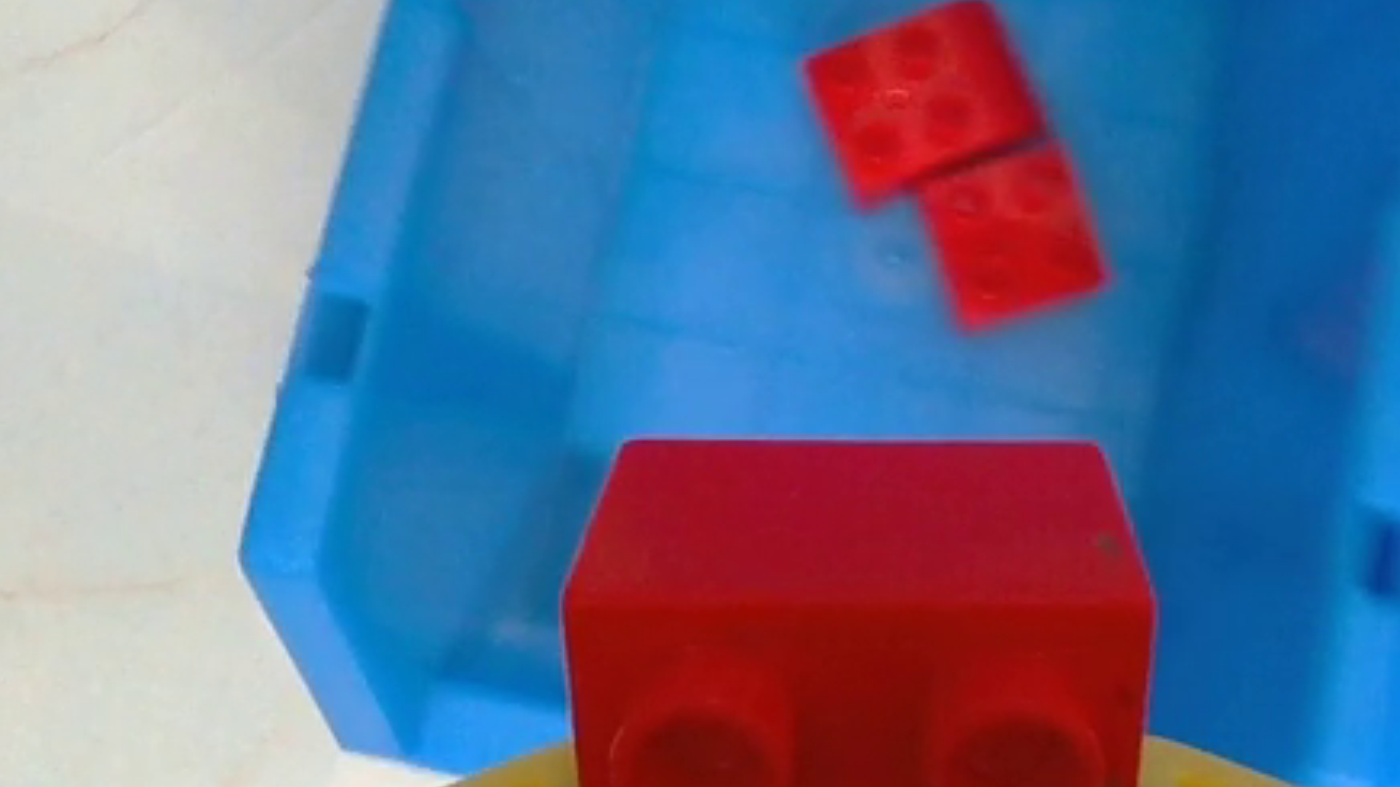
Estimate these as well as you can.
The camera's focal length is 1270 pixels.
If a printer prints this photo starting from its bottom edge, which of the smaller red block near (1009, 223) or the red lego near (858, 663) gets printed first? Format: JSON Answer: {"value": "the red lego"}
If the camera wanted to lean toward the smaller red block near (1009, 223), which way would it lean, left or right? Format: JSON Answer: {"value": "right"}
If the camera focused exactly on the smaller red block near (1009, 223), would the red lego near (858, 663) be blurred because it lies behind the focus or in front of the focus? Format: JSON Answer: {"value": "in front of the focus"}
